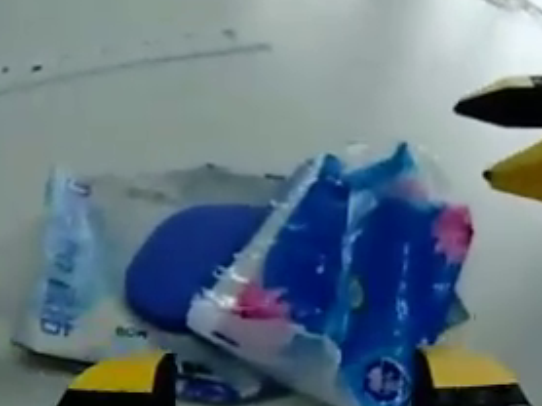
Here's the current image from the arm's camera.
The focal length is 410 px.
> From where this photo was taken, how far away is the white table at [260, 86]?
343 mm.
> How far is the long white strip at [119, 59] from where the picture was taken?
346 mm.
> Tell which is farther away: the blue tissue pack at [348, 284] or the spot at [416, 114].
The spot at [416, 114].
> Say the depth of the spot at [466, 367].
93 mm.
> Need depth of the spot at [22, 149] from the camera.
253 mm.
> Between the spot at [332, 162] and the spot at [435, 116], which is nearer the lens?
The spot at [332, 162].
